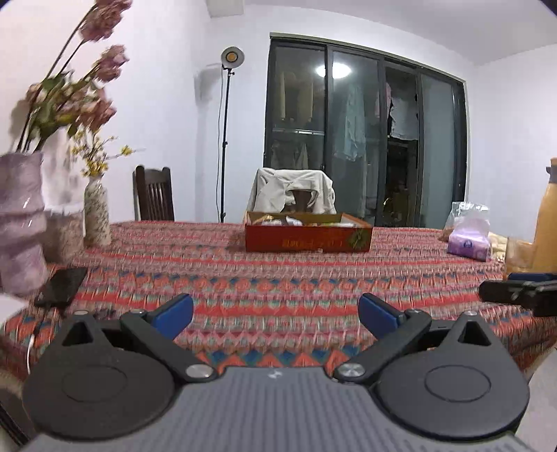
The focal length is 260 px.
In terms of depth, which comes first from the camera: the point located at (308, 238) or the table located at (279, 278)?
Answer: The table
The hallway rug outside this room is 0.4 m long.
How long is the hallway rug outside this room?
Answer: The hallway rug is 0.4 m long.
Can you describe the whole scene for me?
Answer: A large table covered with a patterned cloth fills the middle of a bright, white-walled room, with flowers in vases on the left and an open box near the far side. Behind it are a dark chair, a pale garment draped over a seat and a tall dark-framed glass-fronted wardrobe. The black fingers of a gripper are visible in the foreground.
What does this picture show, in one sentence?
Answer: A gripper reaches over a table with a patterned reddish cloth in a white-walled room, with an open red box near the far edge.
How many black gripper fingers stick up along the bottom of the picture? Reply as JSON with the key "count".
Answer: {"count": 2}
